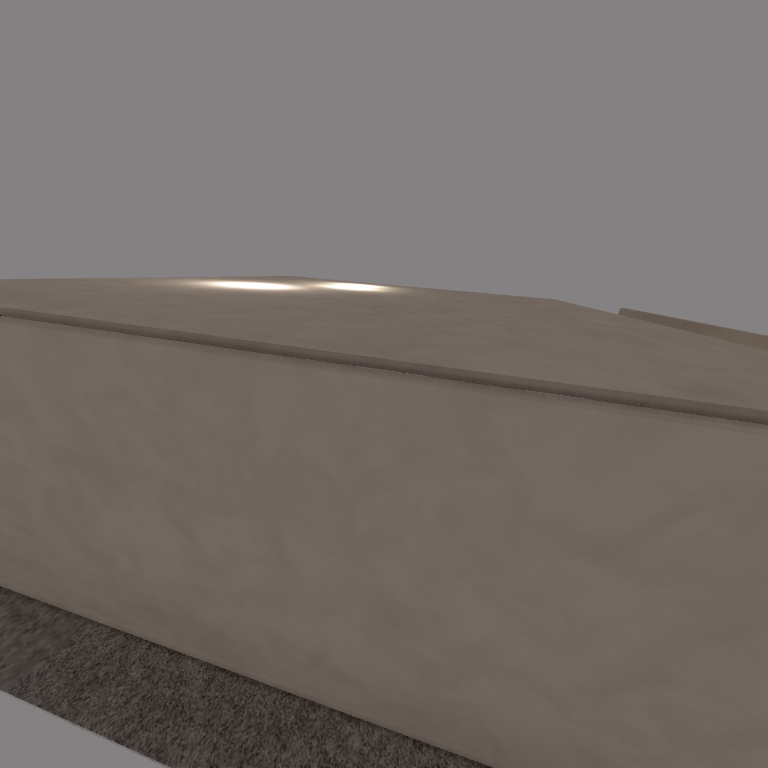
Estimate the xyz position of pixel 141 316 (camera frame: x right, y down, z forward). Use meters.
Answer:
(-1.342, -0.373, 1.565)

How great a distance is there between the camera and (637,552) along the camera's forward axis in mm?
1112

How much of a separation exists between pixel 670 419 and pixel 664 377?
1.298 feet

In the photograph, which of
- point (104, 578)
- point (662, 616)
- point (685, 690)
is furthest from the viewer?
point (104, 578)

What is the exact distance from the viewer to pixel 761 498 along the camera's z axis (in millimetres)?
941

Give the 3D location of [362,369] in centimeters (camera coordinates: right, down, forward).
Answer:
(-8.9, -6.0, 116.8)

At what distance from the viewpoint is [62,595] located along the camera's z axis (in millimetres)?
2480

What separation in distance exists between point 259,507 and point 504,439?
1.279 m

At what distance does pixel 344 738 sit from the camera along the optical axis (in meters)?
2.001

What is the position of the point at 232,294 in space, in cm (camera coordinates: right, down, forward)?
(-149.4, -88.2, 278.8)

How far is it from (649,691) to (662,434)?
1426 mm

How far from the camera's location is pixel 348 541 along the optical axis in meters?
1.447

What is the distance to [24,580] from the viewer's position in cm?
254.6

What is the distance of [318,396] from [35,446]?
6.583ft

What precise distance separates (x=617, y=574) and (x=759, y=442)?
27.53 inches

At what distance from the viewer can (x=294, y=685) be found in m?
2.134

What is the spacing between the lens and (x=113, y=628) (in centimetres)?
248.4

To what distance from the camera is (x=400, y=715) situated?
6.401ft

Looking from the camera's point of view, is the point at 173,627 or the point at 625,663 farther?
the point at 173,627

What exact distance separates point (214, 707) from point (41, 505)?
193.1 cm

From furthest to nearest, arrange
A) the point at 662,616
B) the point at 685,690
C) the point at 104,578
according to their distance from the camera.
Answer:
1. the point at 104,578
2. the point at 685,690
3. the point at 662,616

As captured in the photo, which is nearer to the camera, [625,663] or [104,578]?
[625,663]

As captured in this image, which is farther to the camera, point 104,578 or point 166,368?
point 104,578
